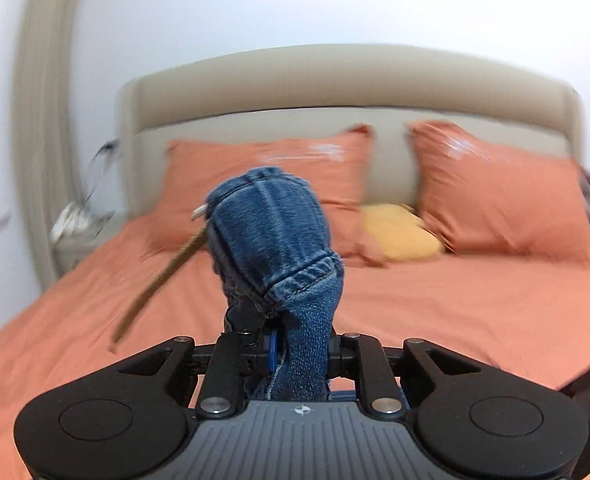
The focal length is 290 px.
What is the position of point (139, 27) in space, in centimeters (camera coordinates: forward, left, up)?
(100.1, 77.9, 106.2)

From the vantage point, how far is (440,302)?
0.525 meters

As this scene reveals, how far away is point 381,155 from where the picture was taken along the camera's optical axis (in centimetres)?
87.6

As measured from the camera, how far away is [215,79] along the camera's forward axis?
95.6cm

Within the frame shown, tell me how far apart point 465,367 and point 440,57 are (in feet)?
3.507

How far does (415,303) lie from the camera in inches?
20.92

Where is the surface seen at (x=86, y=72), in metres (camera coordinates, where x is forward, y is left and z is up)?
(1.121, 1.187, 0.962)

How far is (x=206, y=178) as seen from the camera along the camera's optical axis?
32.33 inches

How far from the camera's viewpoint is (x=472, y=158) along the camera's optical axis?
0.706 m

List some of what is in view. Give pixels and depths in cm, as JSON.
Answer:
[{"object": "yellow cushion", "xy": [398, 232], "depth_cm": 73.6}, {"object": "beige headboard", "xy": [340, 79], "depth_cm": 86.7}, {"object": "jeans", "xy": [277, 240], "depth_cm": 10.4}, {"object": "bed", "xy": [457, 310], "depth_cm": 49.2}, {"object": "nightstand", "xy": [78, 232], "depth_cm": 116.5}]

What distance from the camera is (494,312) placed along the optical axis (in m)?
0.468

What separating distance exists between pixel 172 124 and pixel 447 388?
1.235 metres

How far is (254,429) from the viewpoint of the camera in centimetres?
5.2

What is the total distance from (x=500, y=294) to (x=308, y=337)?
24.15 inches

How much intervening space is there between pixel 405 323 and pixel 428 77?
0.810 m

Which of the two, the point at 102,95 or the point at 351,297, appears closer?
the point at 351,297

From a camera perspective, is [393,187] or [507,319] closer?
[507,319]

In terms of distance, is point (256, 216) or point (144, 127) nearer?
point (256, 216)
